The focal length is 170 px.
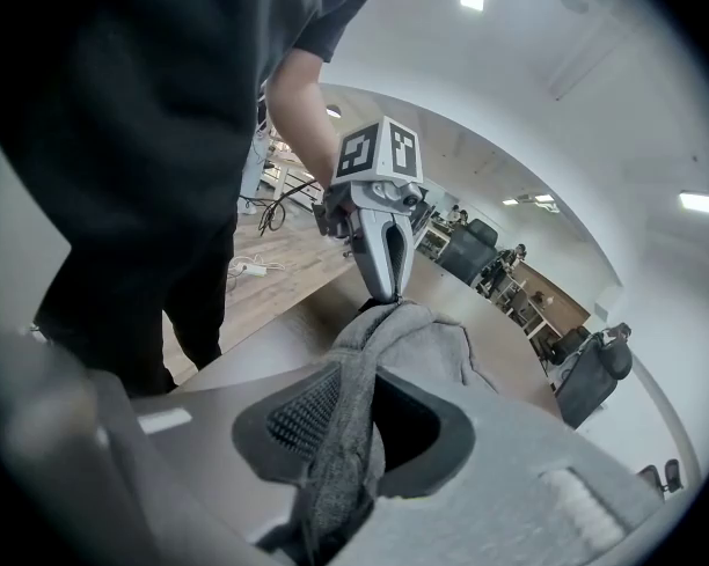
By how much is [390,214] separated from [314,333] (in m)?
0.174

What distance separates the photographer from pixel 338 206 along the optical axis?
0.604 feet

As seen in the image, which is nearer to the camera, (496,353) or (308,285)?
(496,353)

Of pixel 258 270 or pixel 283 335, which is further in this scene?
pixel 258 270

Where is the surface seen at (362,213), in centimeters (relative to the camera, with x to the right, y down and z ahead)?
(0.8, -7.1, 17.0)

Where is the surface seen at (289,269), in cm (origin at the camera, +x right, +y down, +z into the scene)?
(-56.7, -12.0, 146.5)

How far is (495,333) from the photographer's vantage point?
456 mm

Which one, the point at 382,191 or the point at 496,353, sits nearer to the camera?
the point at 382,191

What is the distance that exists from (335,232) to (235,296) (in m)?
1.127

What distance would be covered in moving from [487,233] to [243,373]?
6.350 feet

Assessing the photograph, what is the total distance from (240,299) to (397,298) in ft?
3.858

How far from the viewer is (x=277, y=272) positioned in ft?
4.517

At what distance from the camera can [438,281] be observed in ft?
1.855

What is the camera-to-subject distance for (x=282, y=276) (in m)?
1.369

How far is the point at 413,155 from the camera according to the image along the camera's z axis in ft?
0.536

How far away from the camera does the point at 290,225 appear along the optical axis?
6.824 feet

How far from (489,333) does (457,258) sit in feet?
4.337

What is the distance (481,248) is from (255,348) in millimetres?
1867

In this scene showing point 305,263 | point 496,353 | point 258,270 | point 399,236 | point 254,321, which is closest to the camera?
point 399,236

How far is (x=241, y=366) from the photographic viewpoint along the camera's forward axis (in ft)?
0.473

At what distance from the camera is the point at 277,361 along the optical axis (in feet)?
0.546

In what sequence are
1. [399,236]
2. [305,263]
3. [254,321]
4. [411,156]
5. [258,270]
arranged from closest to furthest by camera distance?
[411,156]
[399,236]
[254,321]
[258,270]
[305,263]

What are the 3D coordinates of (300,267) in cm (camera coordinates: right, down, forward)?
(-48.8, -13.6, 154.6)
